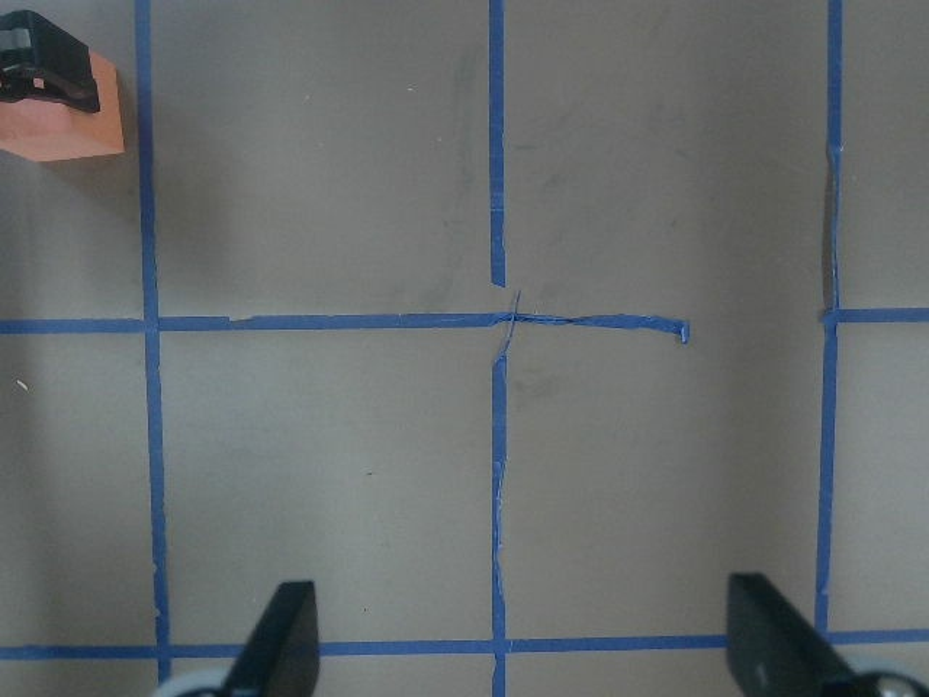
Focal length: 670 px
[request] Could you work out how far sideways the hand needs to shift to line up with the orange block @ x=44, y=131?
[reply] 27.1 cm to the left
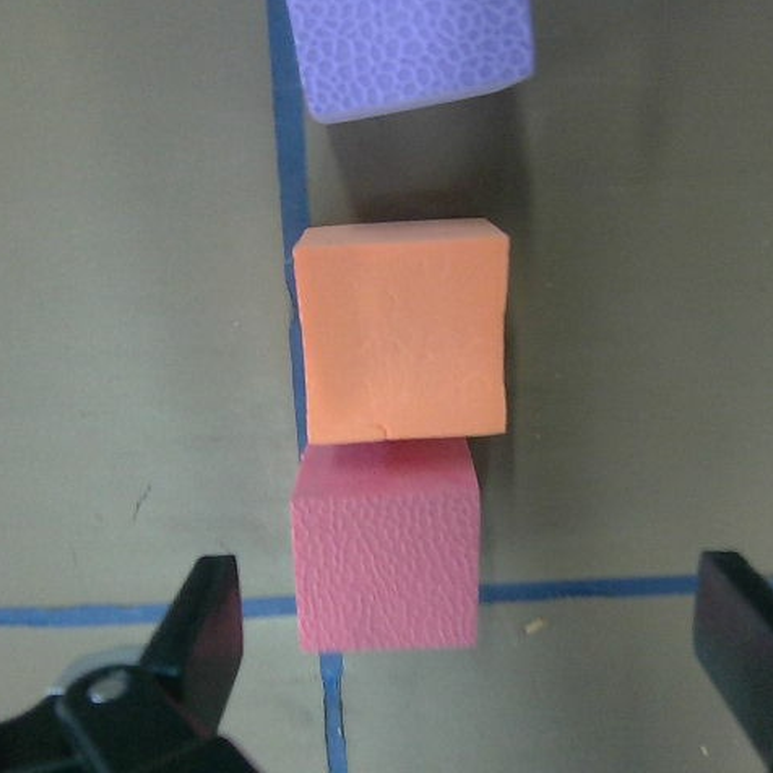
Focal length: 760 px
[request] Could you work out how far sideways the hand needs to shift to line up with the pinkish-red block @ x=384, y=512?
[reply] 2.2 cm to the left
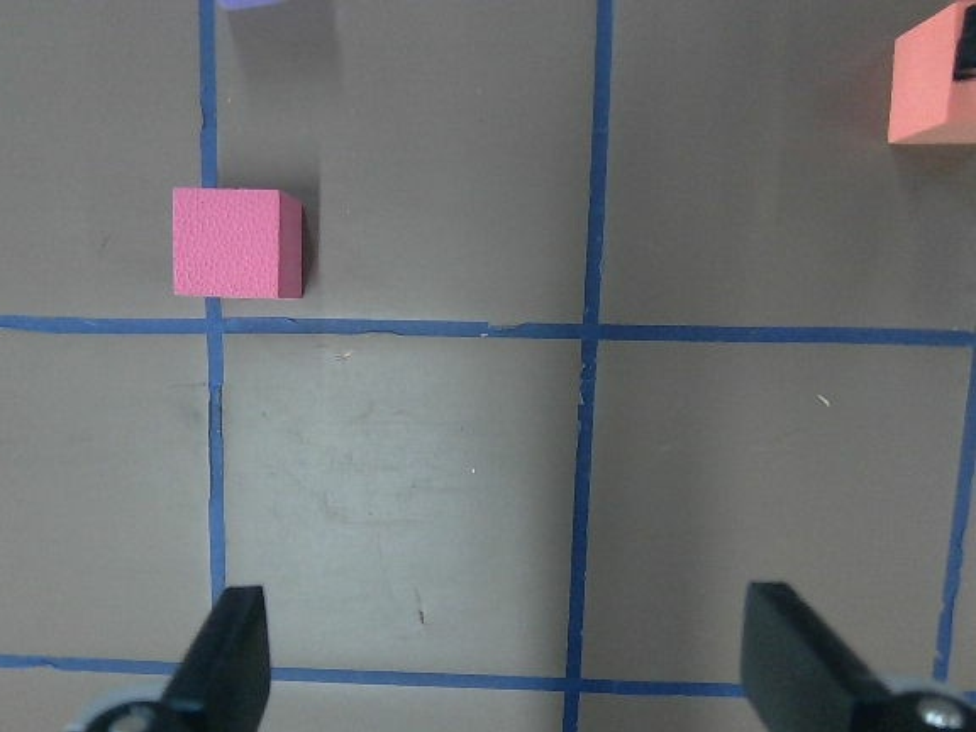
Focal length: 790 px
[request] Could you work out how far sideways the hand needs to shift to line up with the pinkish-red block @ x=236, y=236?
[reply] 13.6 cm to the left
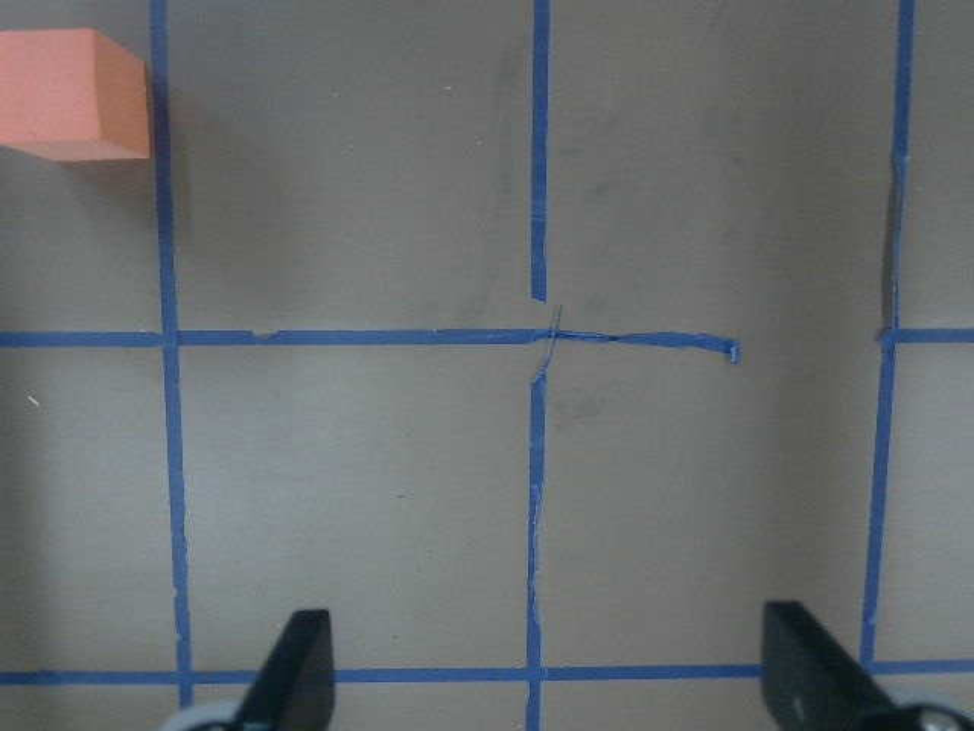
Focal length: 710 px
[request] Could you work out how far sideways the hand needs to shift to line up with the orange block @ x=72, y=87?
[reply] 25.0 cm to the left
